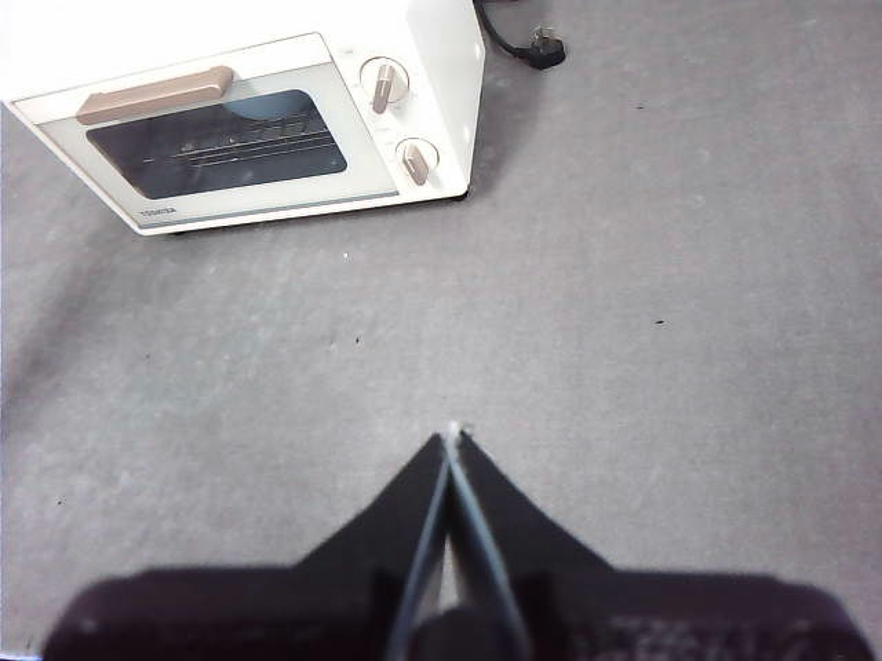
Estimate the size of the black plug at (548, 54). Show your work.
True span ~ 3.8 cm
Endpoints: (532, 39), (557, 63)
Apparent span = sqrt((557 - 532)**2 + (63 - 39)**2) = 35 px
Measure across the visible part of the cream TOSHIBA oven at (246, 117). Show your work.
True span ~ 39.2 cm
Endpoints: (17, 117), (476, 117)
Apparent span = 476 - 17 = 459 px
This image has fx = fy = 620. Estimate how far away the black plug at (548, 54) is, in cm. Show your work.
Depth = focal length * true span / apparent span = 620 * 3.8 / 35 = 67.3 cm
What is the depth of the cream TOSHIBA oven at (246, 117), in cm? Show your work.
Depth = focal length * true span / apparent span = 620 * 39.2 / 459 = 52.9 cm
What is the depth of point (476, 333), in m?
0.505
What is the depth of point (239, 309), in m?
0.594
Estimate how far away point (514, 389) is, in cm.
46.9
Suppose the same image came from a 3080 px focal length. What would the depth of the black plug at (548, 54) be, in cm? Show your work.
Depth = focal length * true span / apparent span = 3080 * 3.8 / 35 = 334.4 cm
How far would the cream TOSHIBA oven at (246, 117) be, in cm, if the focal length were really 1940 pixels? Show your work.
Depth = focal length * true span / apparent span = 1940 * 39.2 / 459 = 165.7 cm
